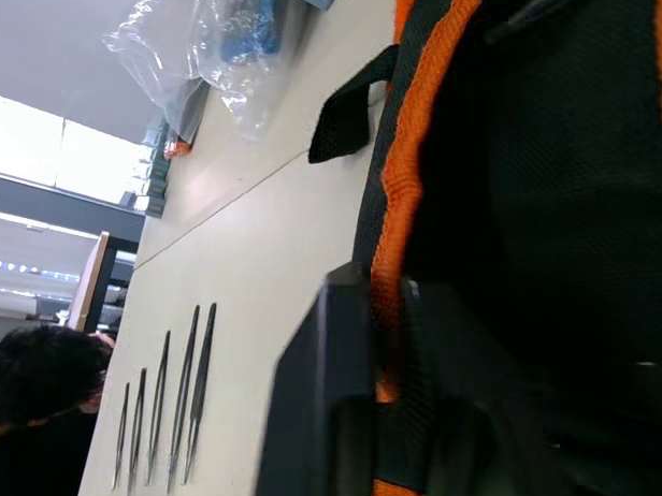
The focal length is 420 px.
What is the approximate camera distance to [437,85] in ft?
0.348

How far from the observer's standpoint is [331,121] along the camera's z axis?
188 millimetres

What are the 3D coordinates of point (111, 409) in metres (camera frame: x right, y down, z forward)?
(-0.280, 0.205, 0.539)

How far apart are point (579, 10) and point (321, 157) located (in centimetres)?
11.6

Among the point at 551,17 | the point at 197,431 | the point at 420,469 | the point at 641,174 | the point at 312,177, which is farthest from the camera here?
the point at 197,431

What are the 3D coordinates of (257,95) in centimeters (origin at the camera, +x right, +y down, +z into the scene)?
(-5.4, -11.2, 30.8)

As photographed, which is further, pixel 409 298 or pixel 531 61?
pixel 531 61

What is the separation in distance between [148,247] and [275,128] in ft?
1.299

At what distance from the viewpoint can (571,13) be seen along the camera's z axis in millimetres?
106

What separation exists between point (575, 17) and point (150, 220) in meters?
0.644

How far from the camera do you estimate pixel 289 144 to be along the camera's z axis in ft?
0.860

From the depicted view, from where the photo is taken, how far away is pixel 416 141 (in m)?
0.100

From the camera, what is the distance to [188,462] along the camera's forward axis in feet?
0.901

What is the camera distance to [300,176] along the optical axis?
24.0 cm

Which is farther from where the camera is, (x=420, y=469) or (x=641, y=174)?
(x=641, y=174)

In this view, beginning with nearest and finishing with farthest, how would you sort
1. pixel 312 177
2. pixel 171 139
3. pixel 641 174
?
pixel 641 174
pixel 312 177
pixel 171 139

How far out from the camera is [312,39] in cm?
27.4

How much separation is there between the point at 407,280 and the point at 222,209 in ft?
0.955

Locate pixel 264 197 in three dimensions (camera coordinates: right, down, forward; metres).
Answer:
(-0.043, -0.034, 0.278)

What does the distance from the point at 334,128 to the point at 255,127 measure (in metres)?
0.140

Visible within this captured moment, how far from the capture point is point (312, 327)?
0.070 m

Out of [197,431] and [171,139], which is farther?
[171,139]

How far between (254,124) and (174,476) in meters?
0.254
